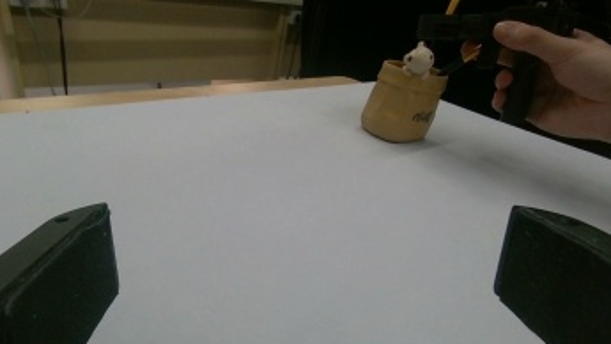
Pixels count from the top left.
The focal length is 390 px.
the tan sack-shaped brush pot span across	2.9 inches
